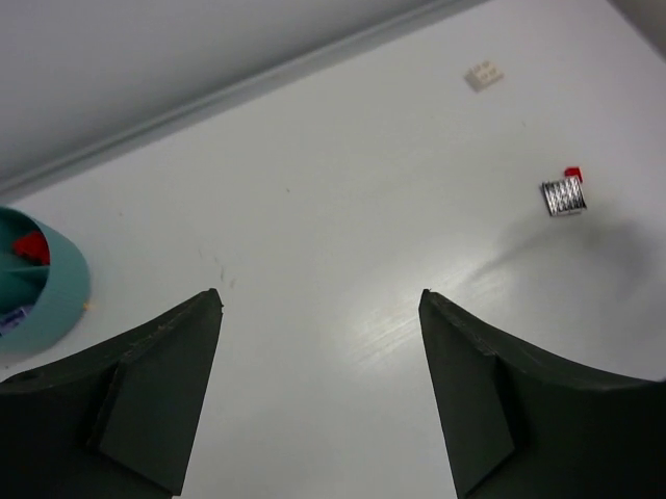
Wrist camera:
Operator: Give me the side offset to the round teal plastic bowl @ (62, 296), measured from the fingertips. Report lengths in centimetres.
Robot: For the round teal plastic bowl @ (62, 296): 27.7 centimetres to the left.
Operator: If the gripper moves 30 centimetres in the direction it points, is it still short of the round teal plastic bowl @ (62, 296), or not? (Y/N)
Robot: N
